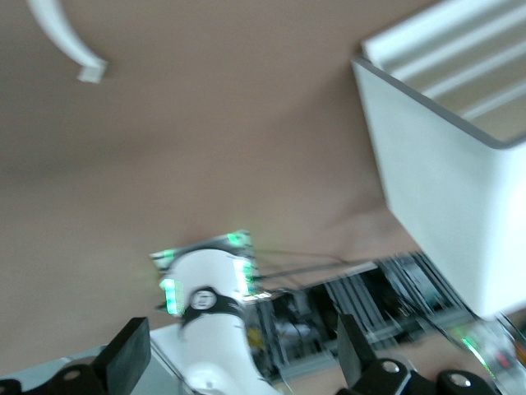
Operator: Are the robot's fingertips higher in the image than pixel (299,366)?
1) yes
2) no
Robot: 1) yes
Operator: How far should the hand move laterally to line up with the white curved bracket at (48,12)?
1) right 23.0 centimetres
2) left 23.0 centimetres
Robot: 2) left 23.0 centimetres
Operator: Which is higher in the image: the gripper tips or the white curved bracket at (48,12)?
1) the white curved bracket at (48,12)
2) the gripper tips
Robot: 1) the white curved bracket at (48,12)
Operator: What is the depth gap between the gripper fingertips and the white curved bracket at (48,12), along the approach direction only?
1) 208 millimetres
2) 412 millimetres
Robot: 1) 208 millimetres
